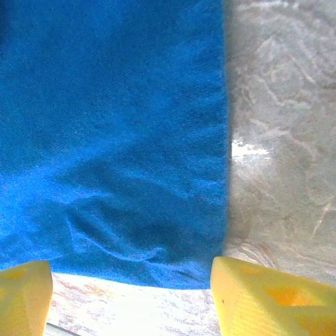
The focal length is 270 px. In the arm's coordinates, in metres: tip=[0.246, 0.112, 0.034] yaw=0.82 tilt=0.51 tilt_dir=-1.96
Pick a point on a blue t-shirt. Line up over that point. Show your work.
Blue t-shirt: pixel (79, 140)
Where the gripper would land: (155, 230)
Gap right in the image ≈ -0.030 m
Gap up in the image ≈ 0.034 m
Image right, in the arm's axes = (cos(yaw), sin(yaw)) = (cos(0.82), sin(0.82)) = (0.682, 0.731)
Image up, in the arm's axes = (-sin(yaw), cos(yaw)) = (-0.731, 0.682)
Move = gap right × image right + gap up × image up = -0.030 × (0.682, 0.731) + 0.034 × (-0.731, 0.682) = (-0.045, 0.001) m
Goal = tip + move = (0.246, 0.112) + (-0.045, 0.001) = (0.201, 0.113) m
Distance to move = √((-0.045)² + 0.001²) = 0.045 m
Already lined up (within 0.02 m)? 0.045 ≥ 0.02, so no
